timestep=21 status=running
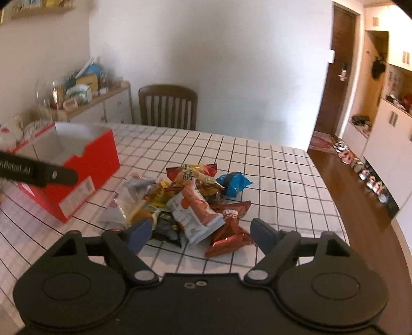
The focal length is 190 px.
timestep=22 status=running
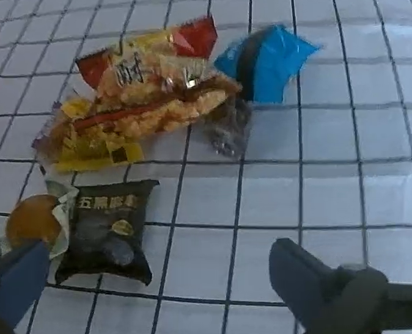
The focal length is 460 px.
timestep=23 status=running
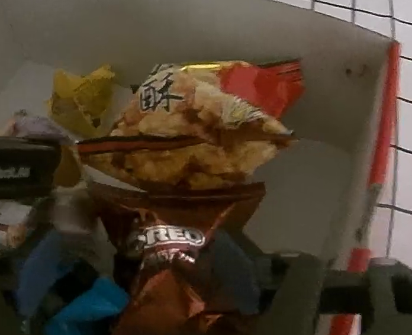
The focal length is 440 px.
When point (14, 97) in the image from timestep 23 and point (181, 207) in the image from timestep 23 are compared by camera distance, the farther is point (14, 97) in the image from timestep 23.
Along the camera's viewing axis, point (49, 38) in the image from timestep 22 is 40.0 cm out.
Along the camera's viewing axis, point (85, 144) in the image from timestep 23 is 20.2 cm out.
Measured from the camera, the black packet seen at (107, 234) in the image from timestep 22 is 24.2 cm away.
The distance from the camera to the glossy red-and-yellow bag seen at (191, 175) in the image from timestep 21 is 32.8 cm.
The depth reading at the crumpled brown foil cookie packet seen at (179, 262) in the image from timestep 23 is 17.4 cm.
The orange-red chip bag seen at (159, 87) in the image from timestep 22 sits 26.1 cm from the camera.
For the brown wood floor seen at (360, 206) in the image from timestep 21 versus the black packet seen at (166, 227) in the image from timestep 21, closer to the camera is the black packet.
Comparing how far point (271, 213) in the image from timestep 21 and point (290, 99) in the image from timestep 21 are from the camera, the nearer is point (271, 213) in the image from timestep 21.
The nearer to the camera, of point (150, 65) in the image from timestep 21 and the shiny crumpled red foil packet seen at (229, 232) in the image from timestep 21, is the shiny crumpled red foil packet seen at (229, 232) in the image from timestep 21.
